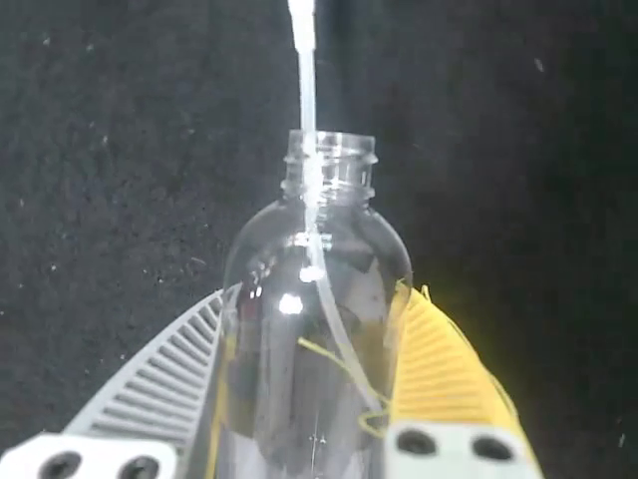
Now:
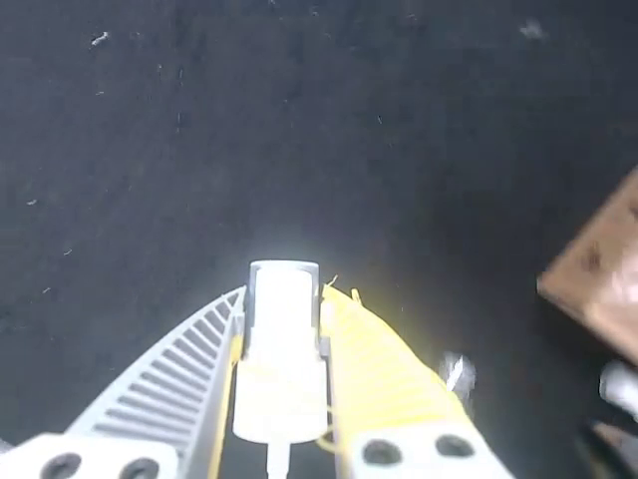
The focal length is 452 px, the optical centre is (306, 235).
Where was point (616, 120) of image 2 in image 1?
out of view
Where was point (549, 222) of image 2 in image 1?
out of view
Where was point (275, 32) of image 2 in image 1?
out of view
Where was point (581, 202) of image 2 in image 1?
out of view
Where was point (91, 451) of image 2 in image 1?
on the gripper
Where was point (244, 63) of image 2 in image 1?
out of view
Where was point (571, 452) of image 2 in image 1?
out of view
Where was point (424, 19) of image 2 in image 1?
out of view
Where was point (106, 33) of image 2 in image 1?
out of view
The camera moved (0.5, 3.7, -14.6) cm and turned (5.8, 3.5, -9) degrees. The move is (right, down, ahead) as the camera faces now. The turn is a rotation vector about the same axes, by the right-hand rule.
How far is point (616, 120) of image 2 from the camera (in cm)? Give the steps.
Same point in image 1: out of view, so can't triangulate
Estimated depth ≈ 24.4 cm
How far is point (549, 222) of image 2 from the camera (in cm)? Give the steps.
Same point in image 1: out of view, so can't triangulate
Estimated depth ≈ 25.5 cm
